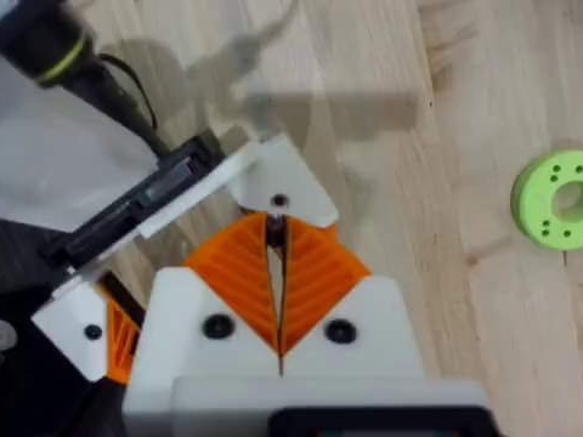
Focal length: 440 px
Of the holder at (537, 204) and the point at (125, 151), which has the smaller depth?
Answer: the point at (125, 151)
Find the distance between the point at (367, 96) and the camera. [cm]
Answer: about 39.5 cm
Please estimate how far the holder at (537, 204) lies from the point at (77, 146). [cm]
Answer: about 37.9 cm
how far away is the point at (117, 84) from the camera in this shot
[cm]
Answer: about 22.5 cm
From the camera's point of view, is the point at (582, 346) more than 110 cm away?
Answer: no
